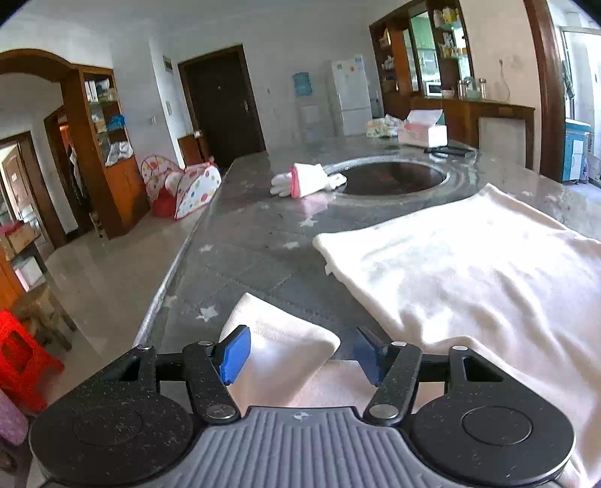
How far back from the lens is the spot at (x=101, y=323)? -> 142.8 centimetres.
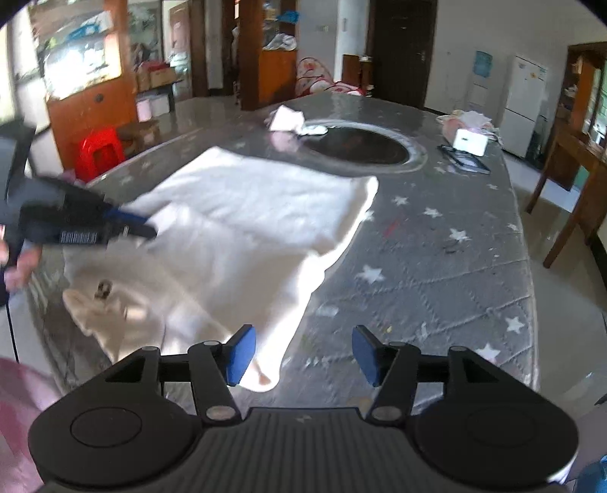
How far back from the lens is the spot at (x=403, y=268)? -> 26.8 centimetres.
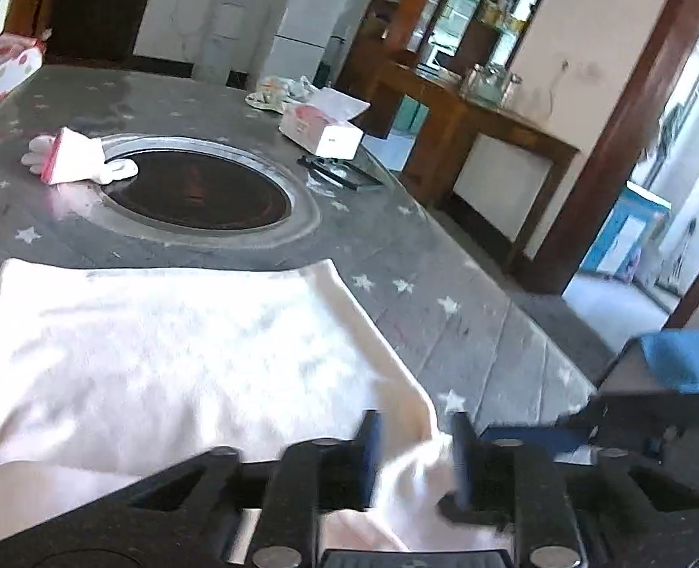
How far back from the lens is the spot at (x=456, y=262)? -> 57.8 centimetres.
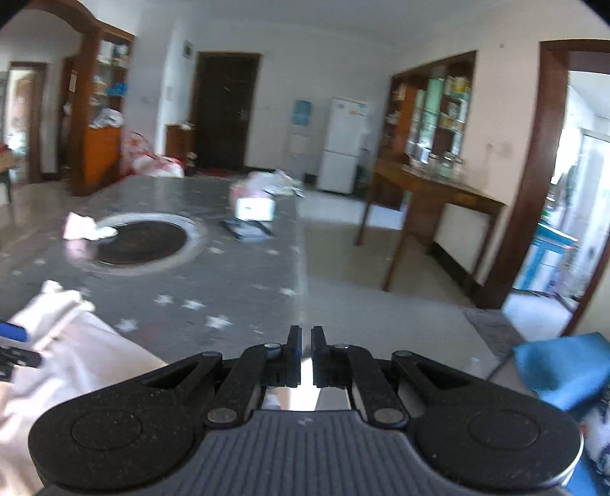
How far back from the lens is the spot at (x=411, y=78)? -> 317.2 centimetres.
